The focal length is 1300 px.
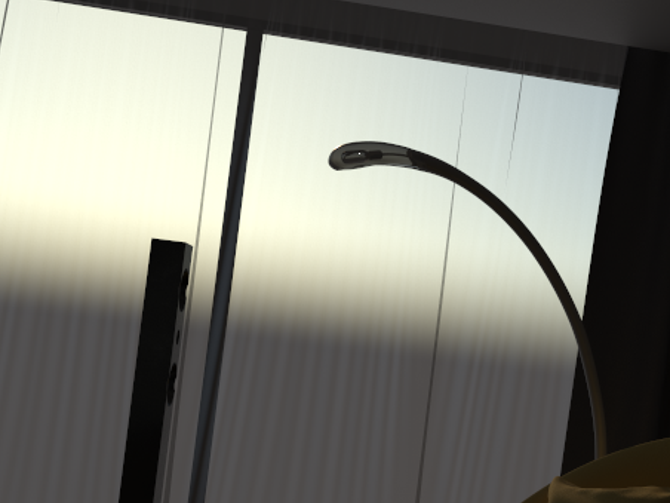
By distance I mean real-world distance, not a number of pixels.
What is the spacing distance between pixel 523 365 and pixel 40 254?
2161 mm

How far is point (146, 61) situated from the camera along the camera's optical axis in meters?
5.84

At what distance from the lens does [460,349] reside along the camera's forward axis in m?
5.85

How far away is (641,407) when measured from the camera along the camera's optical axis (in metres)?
5.44

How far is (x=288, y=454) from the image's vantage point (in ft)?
18.9

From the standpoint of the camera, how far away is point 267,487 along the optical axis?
5.77m

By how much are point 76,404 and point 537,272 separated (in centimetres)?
210

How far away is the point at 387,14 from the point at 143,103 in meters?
1.15

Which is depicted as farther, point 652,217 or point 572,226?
point 572,226

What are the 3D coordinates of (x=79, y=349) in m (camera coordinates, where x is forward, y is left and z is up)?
(5.72, 1.09, -0.42)

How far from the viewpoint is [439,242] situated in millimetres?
5852

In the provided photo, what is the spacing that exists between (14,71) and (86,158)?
47 centimetres

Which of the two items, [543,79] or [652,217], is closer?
[652,217]

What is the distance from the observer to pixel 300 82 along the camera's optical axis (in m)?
5.92

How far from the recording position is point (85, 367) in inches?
226

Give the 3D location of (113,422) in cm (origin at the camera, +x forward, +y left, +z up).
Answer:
(576, 96, -74)

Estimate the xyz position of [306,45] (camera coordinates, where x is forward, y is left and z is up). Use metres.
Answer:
(5.93, 0.12, 0.91)

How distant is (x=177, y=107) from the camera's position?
5.85 metres

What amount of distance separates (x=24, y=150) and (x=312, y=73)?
1281 mm

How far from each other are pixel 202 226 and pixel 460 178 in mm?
1705
